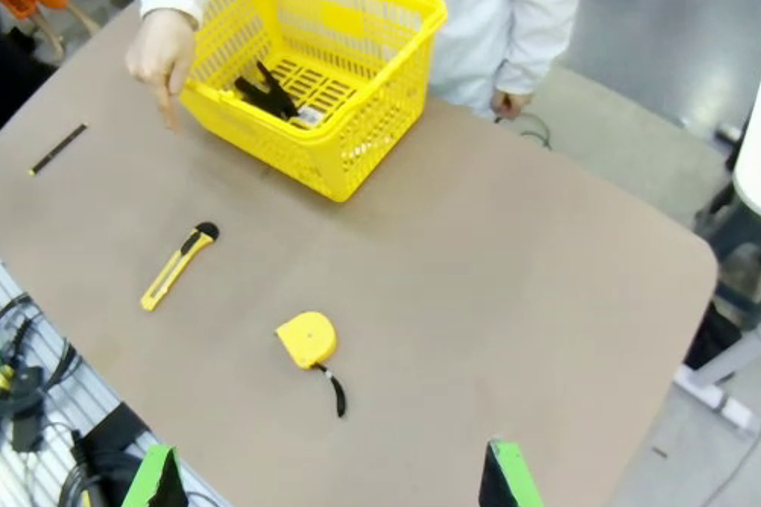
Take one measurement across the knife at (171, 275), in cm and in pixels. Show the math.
True size ≈ 14.6 cm
Edge pixels: (145, 308), (214, 223)
Size in pixels = √((214 − 145)² + (308 − 223)²) = 109 px
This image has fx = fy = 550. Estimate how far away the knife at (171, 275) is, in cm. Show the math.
Distance = focal length × true size / size in pixels = 550 × 14.6 / 109 = 73.7 cm
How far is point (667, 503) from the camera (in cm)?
127.1
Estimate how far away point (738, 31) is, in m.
1.84
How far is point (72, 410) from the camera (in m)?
0.84
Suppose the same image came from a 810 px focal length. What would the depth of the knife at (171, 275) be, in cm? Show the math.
Distance = focal length × true size / size in pixels = 810 × 14.6 / 109 = 108.5 cm
